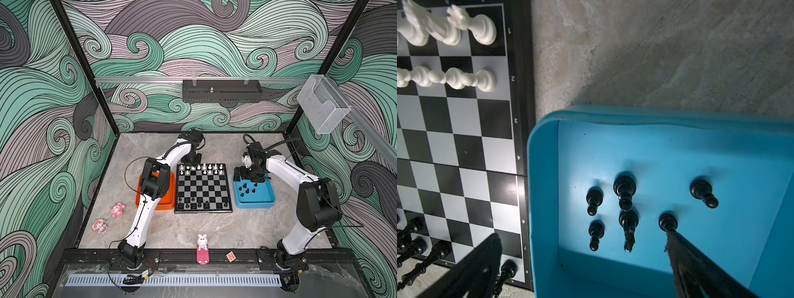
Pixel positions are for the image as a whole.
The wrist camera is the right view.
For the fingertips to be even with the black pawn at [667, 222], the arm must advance 41 mm.
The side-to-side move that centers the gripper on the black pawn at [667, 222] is 76 mm right.
